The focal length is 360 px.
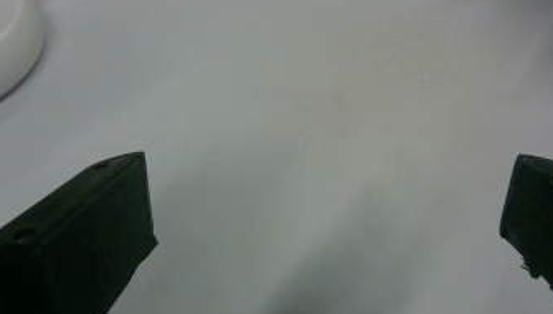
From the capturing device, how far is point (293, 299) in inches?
6.22

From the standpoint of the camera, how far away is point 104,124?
0.649ft

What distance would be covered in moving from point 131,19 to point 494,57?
25.8 centimetres

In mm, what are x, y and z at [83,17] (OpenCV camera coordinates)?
(-127, -92, 240)

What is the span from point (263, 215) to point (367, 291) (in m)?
0.060

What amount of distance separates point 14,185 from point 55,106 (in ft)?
0.160

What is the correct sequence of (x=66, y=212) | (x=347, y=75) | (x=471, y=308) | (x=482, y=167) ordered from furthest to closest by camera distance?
(x=347, y=75) > (x=482, y=167) > (x=471, y=308) > (x=66, y=212)

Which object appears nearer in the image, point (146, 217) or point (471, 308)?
point (146, 217)

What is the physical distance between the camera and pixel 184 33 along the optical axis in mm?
240

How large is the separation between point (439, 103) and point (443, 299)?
0.123 metres

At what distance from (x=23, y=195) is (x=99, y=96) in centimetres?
6.5

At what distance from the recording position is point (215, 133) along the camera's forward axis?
20.1cm

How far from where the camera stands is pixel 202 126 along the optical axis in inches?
7.96

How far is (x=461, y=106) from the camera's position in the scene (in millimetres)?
226

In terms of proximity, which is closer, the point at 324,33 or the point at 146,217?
the point at 146,217

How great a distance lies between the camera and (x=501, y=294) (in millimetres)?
165

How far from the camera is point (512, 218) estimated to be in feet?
0.266

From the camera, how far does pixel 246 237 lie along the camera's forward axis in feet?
0.561

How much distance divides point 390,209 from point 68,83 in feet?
0.636

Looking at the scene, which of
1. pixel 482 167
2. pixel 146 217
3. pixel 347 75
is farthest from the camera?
pixel 347 75

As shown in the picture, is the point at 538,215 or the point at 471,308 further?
the point at 471,308

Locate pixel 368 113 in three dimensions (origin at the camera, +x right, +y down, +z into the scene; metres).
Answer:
(0.057, -0.027, 0.217)

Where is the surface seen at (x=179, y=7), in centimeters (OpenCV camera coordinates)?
(-6.8, -10.5, 25.3)
